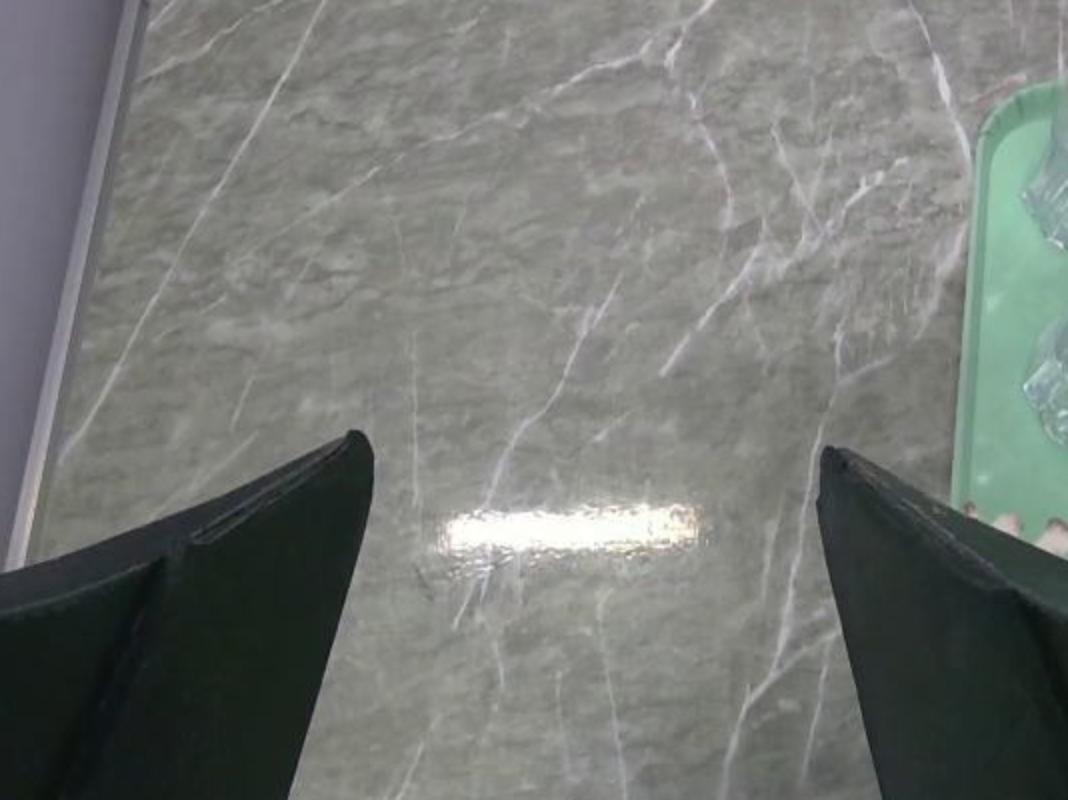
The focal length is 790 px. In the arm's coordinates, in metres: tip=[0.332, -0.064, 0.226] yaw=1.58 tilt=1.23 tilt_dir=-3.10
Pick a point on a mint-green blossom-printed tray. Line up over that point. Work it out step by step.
Mint-green blossom-printed tray: at (997, 345)
Spot straight below the gripper: (652, 570)
Gap right in the picture ≈ 0.160 m
Gap up in the picture ≈ 0.101 m
Picture right, in the arm's axes = (cos(yaw), sin(yaw)) = (cos(1.58), sin(1.58)) = (-0.009, 1.000)
Picture up, in the arm's axes = (-sin(yaw), cos(yaw)) = (-1.000, -0.009)
Move = gap right × picture right + gap up × picture up = 0.160 × (-0.009, 1.000) + 0.101 × (-1.000, -0.009) = (-0.102, 0.159) m
Goal = tip + move = (0.332, -0.064) + (-0.102, 0.159) = (0.230, 0.095) m
Length of the move = √((-0.102)² + 0.159²) = 0.189 m
Lined up to begin with (within 0.02 m)? 0.189 ≥ 0.02, so no
